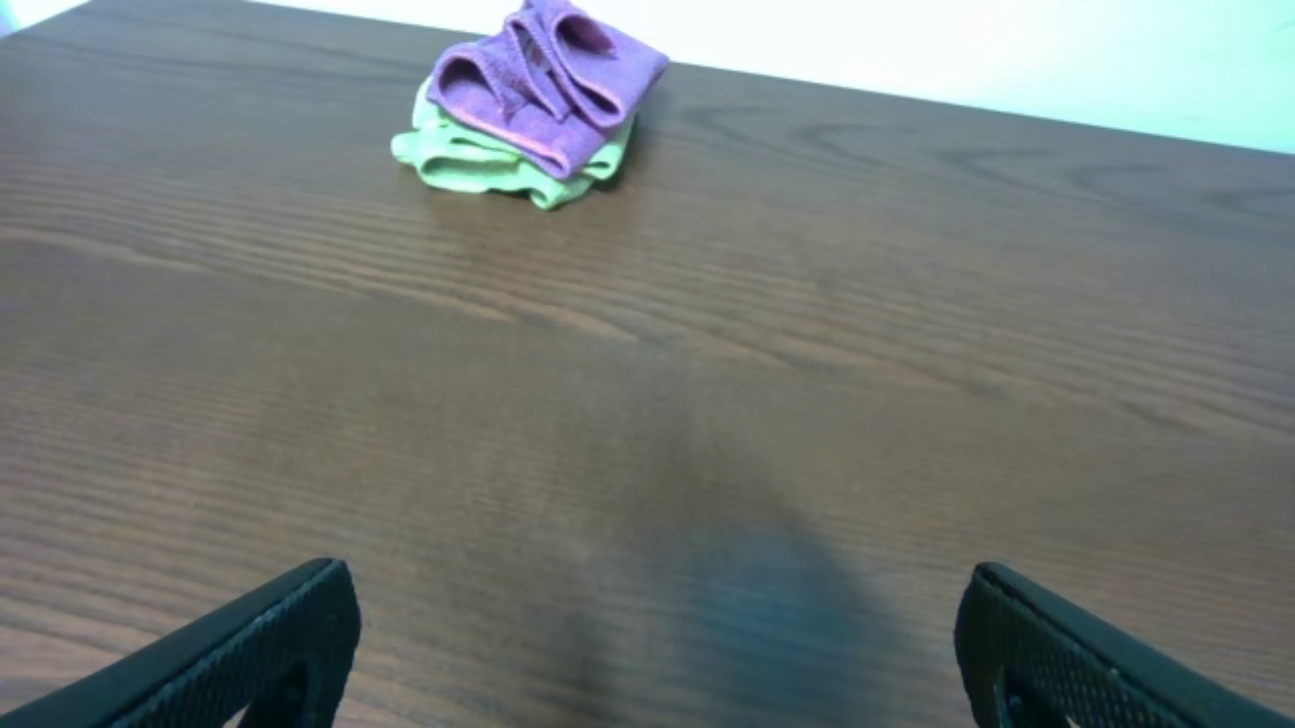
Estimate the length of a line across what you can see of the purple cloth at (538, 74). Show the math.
True size ~ 8.5 cm
Opposite edges: (481, 40), (620, 122)
Apparent size = sqrt((620 - 481)**2 + (122 - 40)**2) = 161 px
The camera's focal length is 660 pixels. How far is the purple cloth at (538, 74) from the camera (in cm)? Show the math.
Distance = focal length * true size / apparent size = 660 * 8.5 / 161 = 34.8 cm
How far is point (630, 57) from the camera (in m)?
0.416
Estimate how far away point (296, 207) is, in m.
0.371
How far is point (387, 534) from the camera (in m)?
0.240
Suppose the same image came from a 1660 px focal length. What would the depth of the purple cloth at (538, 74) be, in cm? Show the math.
Distance = focal length * true size / apparent size = 1660 * 8.5 / 161 = 87.6 cm
